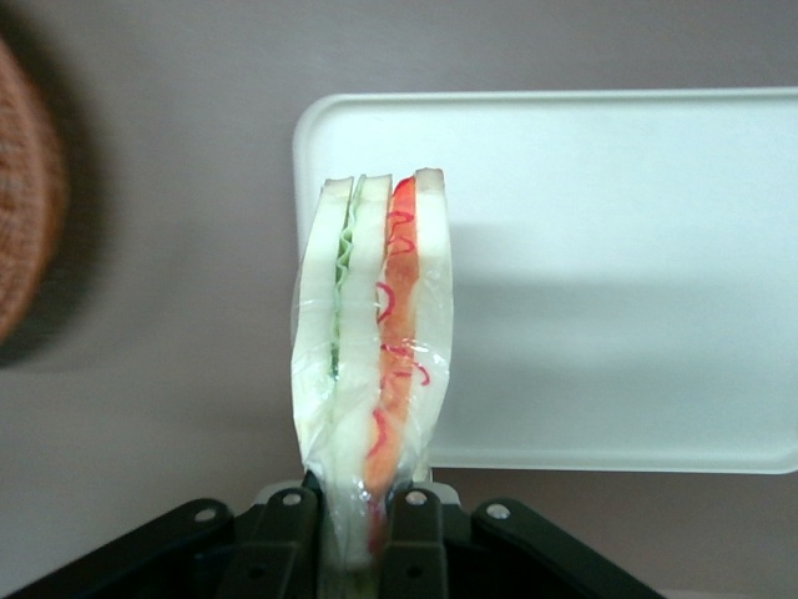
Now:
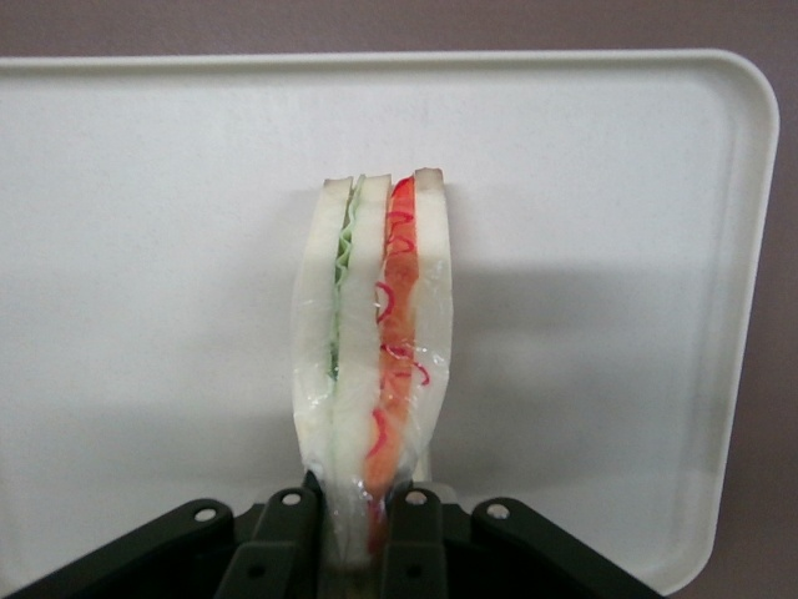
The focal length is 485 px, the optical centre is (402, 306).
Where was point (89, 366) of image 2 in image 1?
hidden
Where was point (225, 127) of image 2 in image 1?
[518, 134]
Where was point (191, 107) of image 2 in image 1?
[498, 121]
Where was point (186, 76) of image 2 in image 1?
[498, 101]
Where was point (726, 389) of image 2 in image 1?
out of view
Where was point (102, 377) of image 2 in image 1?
hidden
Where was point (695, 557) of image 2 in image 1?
out of view
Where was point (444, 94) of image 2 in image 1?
[667, 114]
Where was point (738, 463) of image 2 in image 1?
out of view
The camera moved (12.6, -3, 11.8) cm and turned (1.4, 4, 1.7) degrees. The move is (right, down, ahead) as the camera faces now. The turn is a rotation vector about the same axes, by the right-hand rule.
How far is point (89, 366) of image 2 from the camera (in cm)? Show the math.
Match in image 1: hidden, so can't triangulate
Depth: about 22.8 cm
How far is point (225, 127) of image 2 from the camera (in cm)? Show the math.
Match in image 1: (518, 134)
Lens distortion: small
Corrected for the turn = (518, 134) rotated by (-1.4, -4, -1.7) degrees = (477, 147)
Parallax in x = 477 - 225 = 252 px
Pixels from centre = 477 - 402 = 75 px
Depth = (focal length * move right - pixels from centre * move ahead) / parallax = (485 * 12.6 - 75 * 11.8) / 252 = (6111 - 885) / 252 = 5226 / 252 = 20.7 cm
